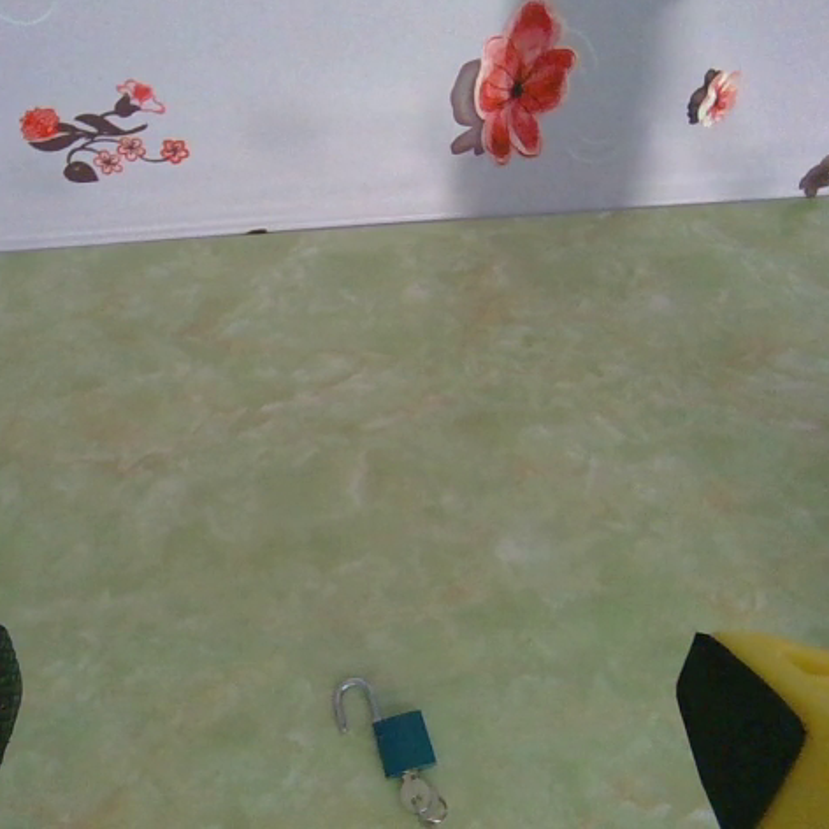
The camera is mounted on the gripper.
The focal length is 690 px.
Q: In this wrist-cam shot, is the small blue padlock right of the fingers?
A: yes
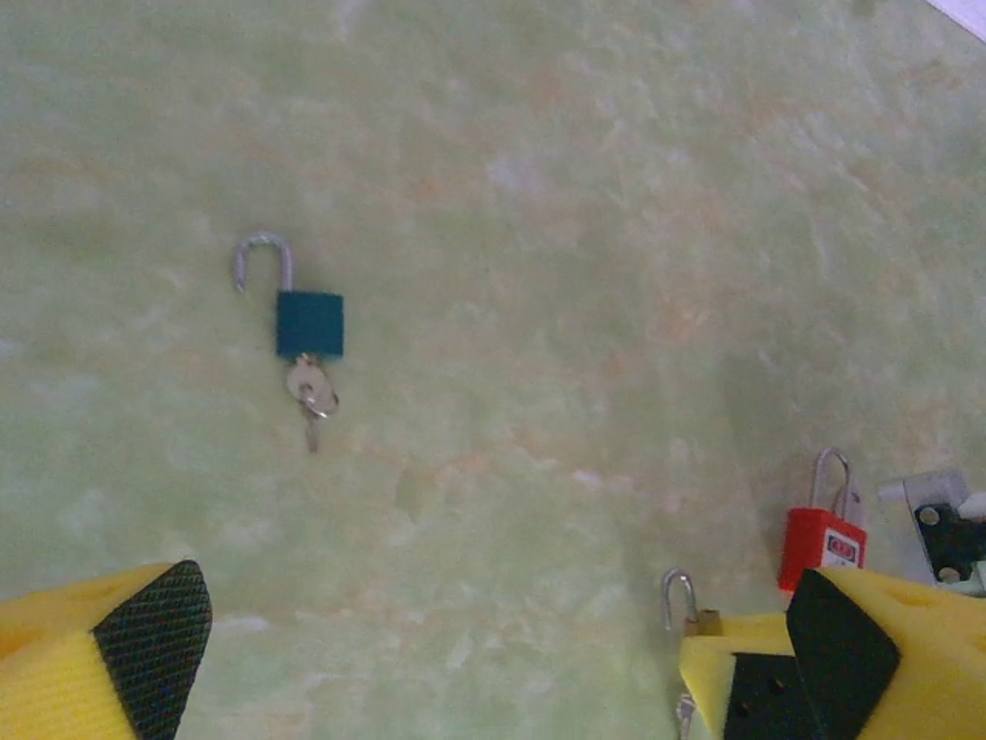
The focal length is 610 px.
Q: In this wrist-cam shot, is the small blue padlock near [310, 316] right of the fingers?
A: no
